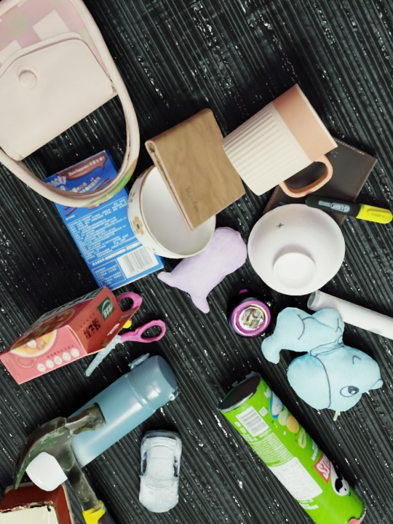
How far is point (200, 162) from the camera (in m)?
0.761
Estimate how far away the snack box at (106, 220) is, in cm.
80.9
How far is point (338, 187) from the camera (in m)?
0.800
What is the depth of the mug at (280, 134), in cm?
76.5
